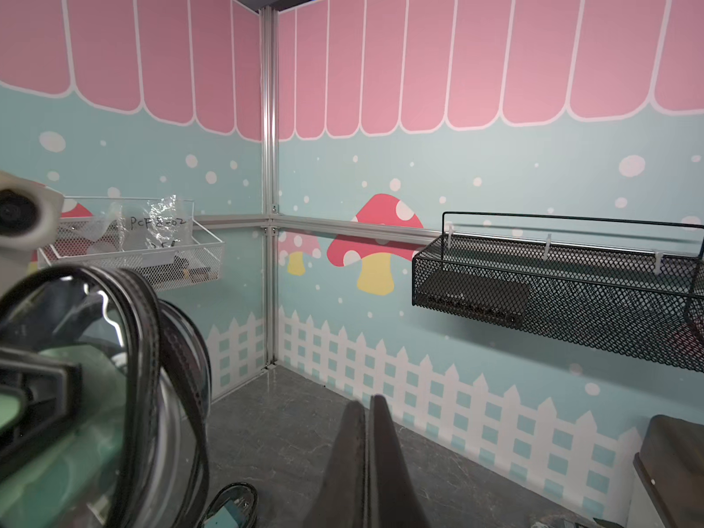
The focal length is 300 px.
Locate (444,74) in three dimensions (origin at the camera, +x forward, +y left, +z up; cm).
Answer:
(58.6, -18.9, 36.1)

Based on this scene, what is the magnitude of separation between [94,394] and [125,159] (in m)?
0.667

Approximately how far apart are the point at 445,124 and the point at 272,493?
2.398ft

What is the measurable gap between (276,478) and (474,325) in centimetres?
47.5

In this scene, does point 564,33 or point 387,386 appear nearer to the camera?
point 564,33

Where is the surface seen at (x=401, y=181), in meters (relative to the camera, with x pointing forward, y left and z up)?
(0.670, -0.115, 0.177)

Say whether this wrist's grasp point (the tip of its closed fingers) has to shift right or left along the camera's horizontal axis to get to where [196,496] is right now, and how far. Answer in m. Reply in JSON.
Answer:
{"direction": "left", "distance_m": 0.063}

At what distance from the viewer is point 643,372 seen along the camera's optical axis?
46.9 cm

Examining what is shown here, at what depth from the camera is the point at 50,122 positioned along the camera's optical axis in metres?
0.510

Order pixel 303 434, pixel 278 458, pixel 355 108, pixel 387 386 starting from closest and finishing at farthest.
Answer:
pixel 278 458 → pixel 303 434 → pixel 355 108 → pixel 387 386

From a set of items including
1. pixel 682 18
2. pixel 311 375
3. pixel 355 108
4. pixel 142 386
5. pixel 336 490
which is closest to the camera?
pixel 336 490

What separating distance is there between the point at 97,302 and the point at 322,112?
2.506ft

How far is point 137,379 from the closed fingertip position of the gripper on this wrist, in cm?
7.5

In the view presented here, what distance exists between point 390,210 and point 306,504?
56.0 centimetres

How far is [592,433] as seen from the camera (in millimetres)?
519

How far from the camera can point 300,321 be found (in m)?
0.918

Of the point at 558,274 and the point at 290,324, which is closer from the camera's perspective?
the point at 558,274

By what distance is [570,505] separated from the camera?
553 mm

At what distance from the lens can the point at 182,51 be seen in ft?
2.156

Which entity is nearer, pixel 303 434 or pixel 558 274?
pixel 558 274

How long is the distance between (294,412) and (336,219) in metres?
0.463

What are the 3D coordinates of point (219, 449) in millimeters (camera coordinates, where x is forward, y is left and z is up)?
(623, 270, -353)

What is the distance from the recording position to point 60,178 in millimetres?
531

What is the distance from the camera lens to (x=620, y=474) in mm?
504

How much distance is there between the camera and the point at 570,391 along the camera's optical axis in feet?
1.742

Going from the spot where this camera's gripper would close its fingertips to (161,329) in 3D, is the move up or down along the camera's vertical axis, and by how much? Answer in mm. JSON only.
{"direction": "up", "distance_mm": 26}

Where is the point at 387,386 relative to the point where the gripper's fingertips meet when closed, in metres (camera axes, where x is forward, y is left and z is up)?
(0.665, -0.089, -0.244)
